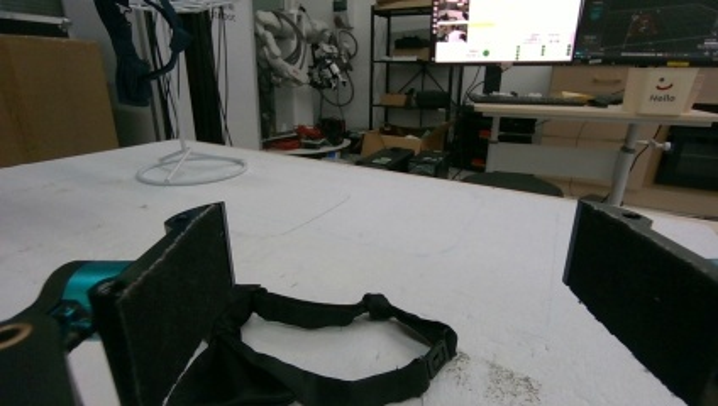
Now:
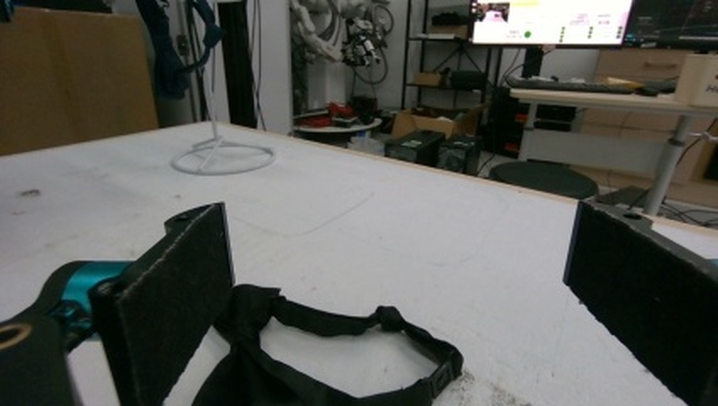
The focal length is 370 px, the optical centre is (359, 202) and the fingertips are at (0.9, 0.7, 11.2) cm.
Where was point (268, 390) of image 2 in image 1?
[253, 382]
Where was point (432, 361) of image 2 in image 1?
[425, 344]
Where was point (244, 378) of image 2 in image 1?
[227, 370]
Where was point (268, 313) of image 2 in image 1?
[249, 309]
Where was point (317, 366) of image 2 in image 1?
[304, 357]
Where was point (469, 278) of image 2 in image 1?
[454, 266]
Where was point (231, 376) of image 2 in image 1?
[211, 368]
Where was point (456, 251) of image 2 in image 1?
[437, 242]
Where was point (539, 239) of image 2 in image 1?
[518, 228]
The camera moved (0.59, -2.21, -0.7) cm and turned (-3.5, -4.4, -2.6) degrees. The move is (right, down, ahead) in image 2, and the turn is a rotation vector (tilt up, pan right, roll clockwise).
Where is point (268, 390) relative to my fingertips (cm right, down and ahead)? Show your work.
In image 1: (253, 382)
Lens distortion: small
With the camera's turn undone = (253, 382) rotated by (3.5, 4.4, 2.6) degrees = (278, 348)
Parallax in y = 348 - 390 = -42 px
Pixels from centre = 348 - 202 = 146 px
Depth = (focal length * move down - pixels from centre * move ahead) / parallax = (370 * (-2.21) - 146 * (-0.7)) / (-42) = (-817.7 - (-102.2)) / (-42) = -715.5 / (-42) = 17.0 cm
Right of the camera ≈ -4.2 cm
Down from the camera ≈ 8.8 cm
Offset = (right, down, depth) - fingertips = (-4.2, 8.8, 17.0) - (0.9, 0.7, 11.2) = (-5.1, 8.1, 5.8) cm
Between the fingers? no
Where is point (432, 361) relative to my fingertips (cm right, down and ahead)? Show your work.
In image 1: (425, 344)
Lens distortion: small
With the camera's turn undone = (425, 344) rotated by (3.5, 4.4, 2.6) degrees = (447, 324)
Parallax in y = 324 - 361 = -37 px
Pixels from centre = 324 - 202 = 122 px
Depth = (focal length * move down - pixels from centre * move ahead) / parallax = (370 * (-2.21) - 122 * (-0.7)) / (-37) = (-817.7 - (-85.4)) / (-37) = -732.3 / (-37) = 19.8 cm
Right of the camera = (x - centre x) * depth / focal length = (432 - 359) * 19.8 / 370 = 3.9 cm
Down from the camera = (y - centre y) * depth / focal length = (361 - 202) * 19.8 / 370 = 8.5 cm
Offset = (right, down, depth) - fingertips = (3.9, 8.5, 19.8) - (0.9, 0.7, 11.2) = (3.0, 7.8, 8.6) cm
Between the fingers? no
